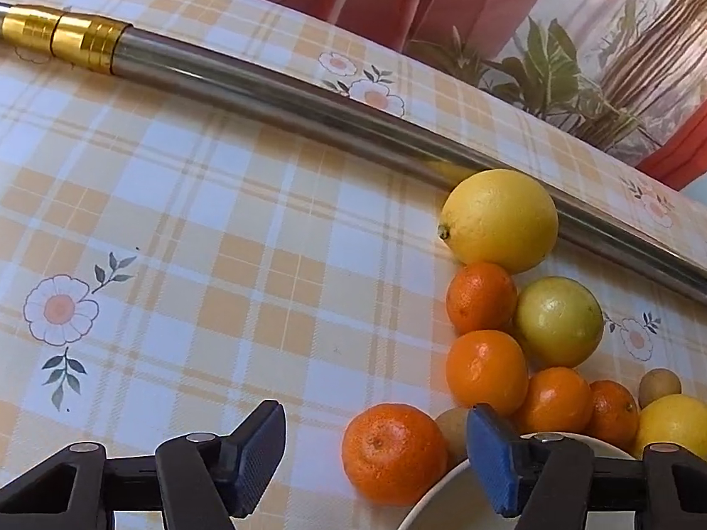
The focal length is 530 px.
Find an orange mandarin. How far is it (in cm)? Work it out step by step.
Position in the image: (394, 452)
Edge pixels: (354, 489), (430, 417)
Span in the image = sqrt((430 - 354)**2 + (489 - 417)**2) = 105 px
True span ~ 3.8 cm
Depth = focal length * true span / span in the image = 530 * 3.8 / 105 = 19.2 cm
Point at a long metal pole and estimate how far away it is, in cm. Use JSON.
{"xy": [312, 106], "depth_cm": 26.6}
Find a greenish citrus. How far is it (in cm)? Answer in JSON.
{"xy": [559, 319], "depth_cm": 23.5}
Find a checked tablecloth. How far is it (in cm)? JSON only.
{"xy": [28, 204], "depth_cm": 19.7}
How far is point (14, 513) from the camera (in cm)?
6.2
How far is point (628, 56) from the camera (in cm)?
60.6
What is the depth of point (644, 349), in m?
0.310
